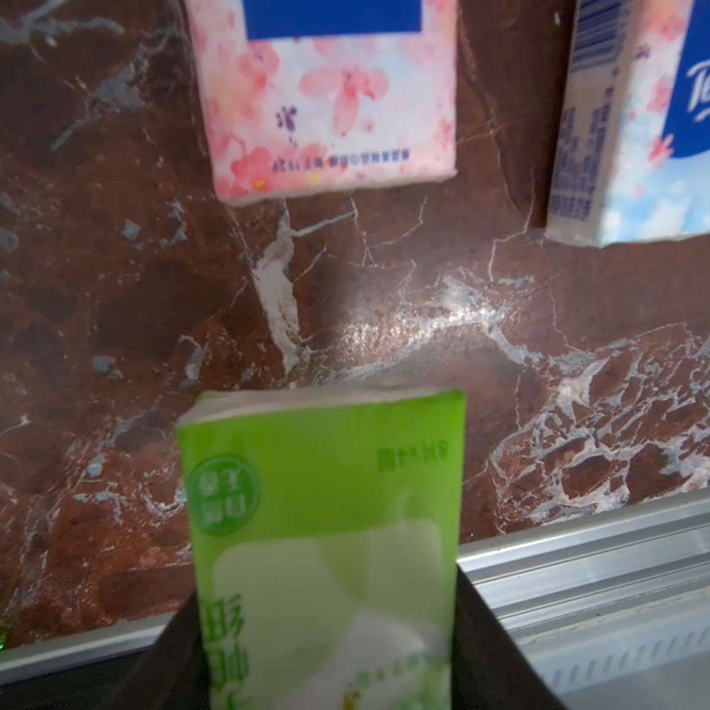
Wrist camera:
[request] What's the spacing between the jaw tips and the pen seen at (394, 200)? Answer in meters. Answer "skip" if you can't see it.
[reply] skip
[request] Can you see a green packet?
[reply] Yes.
